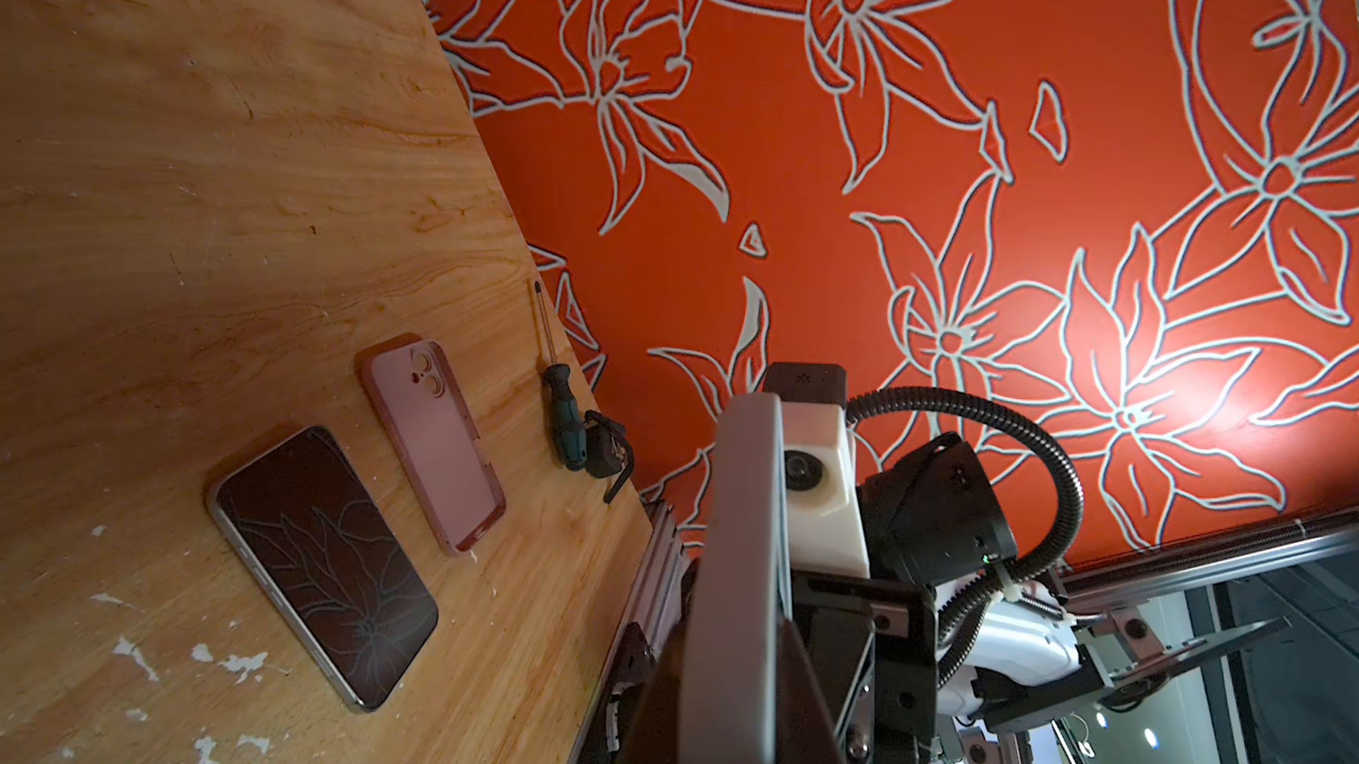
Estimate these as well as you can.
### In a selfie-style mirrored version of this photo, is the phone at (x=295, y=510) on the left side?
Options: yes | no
no

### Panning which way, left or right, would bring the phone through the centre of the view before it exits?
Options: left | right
left

